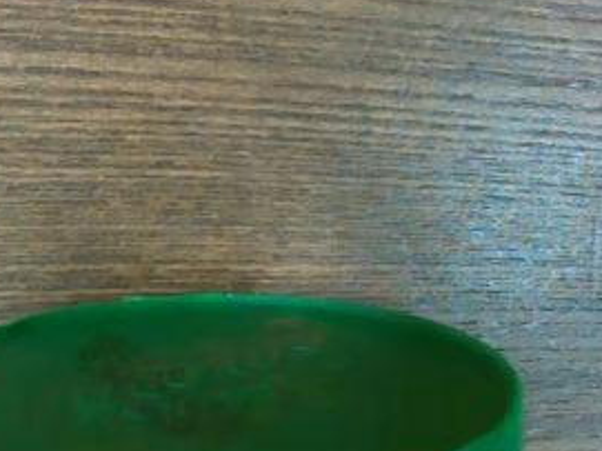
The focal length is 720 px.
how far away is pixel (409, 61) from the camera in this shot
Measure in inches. 4.8 inches
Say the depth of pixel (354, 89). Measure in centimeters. 11.8 centimeters
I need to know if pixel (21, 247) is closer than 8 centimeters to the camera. no
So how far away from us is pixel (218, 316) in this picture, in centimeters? 10.7 centimeters
